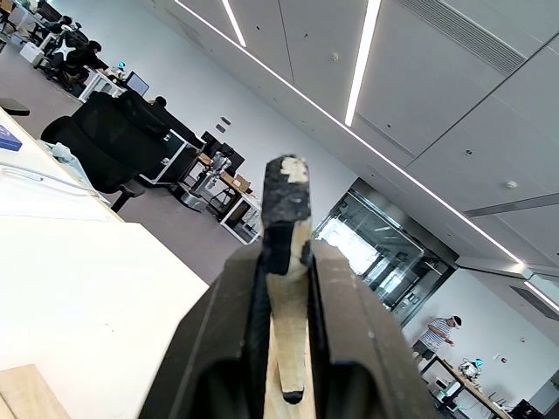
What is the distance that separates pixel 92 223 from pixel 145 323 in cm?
28.5

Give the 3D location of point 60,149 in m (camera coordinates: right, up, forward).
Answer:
(-1.038, 0.365, 1.221)

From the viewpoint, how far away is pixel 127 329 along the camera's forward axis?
1.304 feet

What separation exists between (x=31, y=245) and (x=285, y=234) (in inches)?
20.28

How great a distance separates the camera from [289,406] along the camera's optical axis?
0.11m

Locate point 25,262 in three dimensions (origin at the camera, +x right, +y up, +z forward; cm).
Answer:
(-36.4, -4.7, 36.9)

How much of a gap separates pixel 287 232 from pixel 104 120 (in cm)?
171.3

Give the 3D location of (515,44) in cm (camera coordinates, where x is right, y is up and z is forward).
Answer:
(143.5, 114.5, 161.2)

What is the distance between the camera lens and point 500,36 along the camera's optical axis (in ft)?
5.36

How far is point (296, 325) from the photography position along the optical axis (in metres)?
0.09

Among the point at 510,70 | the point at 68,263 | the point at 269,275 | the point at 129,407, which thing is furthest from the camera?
the point at 510,70

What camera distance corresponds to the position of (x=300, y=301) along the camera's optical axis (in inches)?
3.18

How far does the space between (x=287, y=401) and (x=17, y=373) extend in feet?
0.93

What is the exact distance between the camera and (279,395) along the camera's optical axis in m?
0.11

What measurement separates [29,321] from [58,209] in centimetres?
31.3

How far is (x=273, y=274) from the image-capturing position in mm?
73

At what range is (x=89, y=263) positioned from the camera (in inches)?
18.14

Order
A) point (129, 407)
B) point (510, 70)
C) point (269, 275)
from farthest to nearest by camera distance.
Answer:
1. point (510, 70)
2. point (129, 407)
3. point (269, 275)

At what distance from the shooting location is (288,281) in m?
0.07

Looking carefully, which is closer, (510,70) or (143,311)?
(143,311)

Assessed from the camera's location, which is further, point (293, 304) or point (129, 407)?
point (129, 407)

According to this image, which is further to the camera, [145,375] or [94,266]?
[94,266]

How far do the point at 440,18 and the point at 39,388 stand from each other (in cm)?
257.5
